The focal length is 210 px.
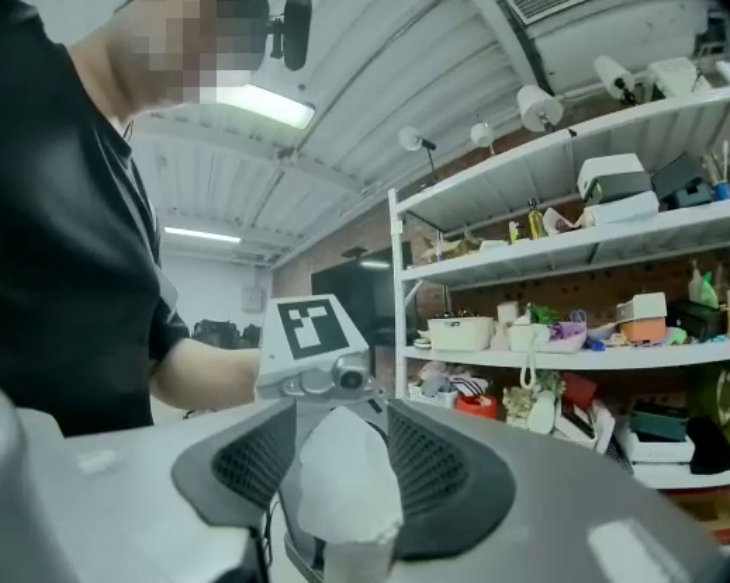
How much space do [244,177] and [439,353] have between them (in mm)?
2595

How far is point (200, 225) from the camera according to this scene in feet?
8.804

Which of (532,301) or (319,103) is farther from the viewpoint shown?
(319,103)

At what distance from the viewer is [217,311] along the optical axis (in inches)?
156.80

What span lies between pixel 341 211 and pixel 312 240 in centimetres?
89.3

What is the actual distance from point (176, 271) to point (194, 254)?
2.027ft

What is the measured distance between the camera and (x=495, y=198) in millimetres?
1052

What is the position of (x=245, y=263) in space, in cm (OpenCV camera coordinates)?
(-268.4, -65.1, 432.0)

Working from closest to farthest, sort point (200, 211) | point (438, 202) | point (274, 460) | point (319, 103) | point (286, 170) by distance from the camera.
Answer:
point (274, 460), point (438, 202), point (319, 103), point (286, 170), point (200, 211)

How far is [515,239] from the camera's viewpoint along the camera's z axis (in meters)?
0.935

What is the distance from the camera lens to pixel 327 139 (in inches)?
67.47

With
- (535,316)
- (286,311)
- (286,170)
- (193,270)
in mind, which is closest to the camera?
(286,311)

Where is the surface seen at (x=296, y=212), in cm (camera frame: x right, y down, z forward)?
(-102.5, -120.2, 299.6)

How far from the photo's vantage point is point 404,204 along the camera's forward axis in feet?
3.840

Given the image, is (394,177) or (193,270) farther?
(193,270)

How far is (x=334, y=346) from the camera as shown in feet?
0.545

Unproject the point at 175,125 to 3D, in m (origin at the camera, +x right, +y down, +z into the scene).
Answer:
(-1.531, -1.414, 1.086)

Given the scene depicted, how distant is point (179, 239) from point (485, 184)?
4560 mm

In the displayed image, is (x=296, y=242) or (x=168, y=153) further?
(x=296, y=242)

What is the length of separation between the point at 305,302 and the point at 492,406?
3.178ft

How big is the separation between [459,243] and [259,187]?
94.46 inches

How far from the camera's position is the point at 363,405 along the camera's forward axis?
0.165 m

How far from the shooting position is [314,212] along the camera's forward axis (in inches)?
119.97
